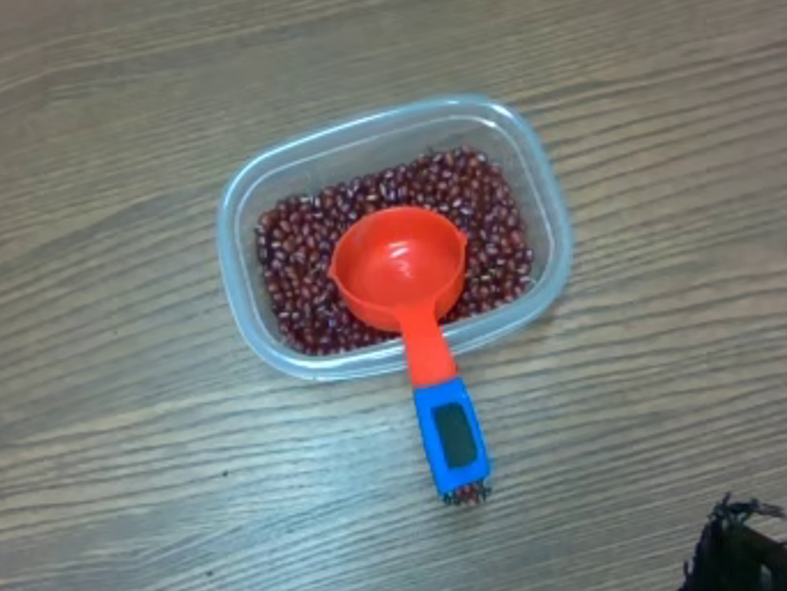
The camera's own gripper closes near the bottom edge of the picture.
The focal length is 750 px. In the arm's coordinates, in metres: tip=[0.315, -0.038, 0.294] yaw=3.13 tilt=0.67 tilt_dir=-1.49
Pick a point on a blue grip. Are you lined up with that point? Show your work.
Blue grip: pixel (454, 440)
Going straight down, the gripper lands at: (378, 496)
Error right in the image ≈ 0.032 m
Error up in the image ≈ 0.024 m
Image right, in the arm's axes = (cos(yaw), sin(yaw)) = (cos(3.13), sin(3.13)) = (-1.000, 0.012)
Image up, in the arm's axes = (-sin(yaw), cos(yaw)) = (-0.012, -1.000)
Move = error right × image right + error up × image up = 0.032 × (-1.000, 0.012) + 0.024 × (-0.012, -1.000) = (-0.032, -0.024) m
Target = tip + move = (0.315, -0.038) + (-0.032, -0.024) = (0.283, -0.062) m
Length of the move = √((-0.032)² + (-0.024)²) = 0.040 m
Lined up (within 0.02 m)? 0.040 ≥ 0.02, so no
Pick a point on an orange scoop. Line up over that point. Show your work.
Orange scoop: pixel (396, 270)
Going straight down, the gripper lands at: (378, 496)
Error right in the image ≈ 0.011 m
Error up in the image ≈ 0.111 m
Image right, in the arm's axes = (cos(yaw), sin(yaw)) = (cos(3.13), sin(3.13)) = (-1.000, 0.012)
Image up, in the arm's axes = (-sin(yaw), cos(yaw)) = (-0.012, -1.000)
Move = error right × image right + error up × image up = 0.011 × (-1.000, 0.012) + 0.111 × (-0.012, -1.000) = (-0.012, -0.111) m
Target = tip + move = (0.315, -0.038) + (-0.012, -0.111) = (0.303, -0.149) m
Length of the move = √((-0.012)² + (-0.111)²) = 0.112 m
Lined up before the move (within 0.02 m)? 0.112 ≥ 0.02, so no
